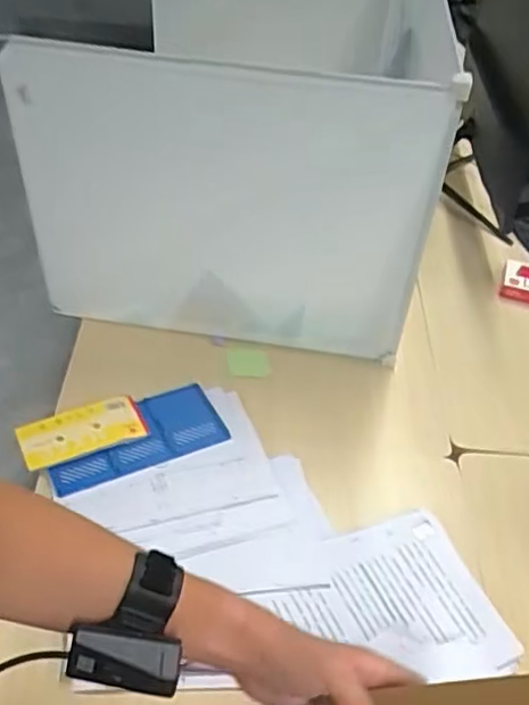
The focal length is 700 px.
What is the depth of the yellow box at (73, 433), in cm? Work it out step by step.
Edges: (20, 451), (139, 413)
Actual span: about 18.0 cm
Apparent span = sqrt((139 - 20)^2 + (451 - 413)^2) = 125 px
Distance = focal length * actual span / apparent span = 700 * 18.0 / 125 = 100.8 cm
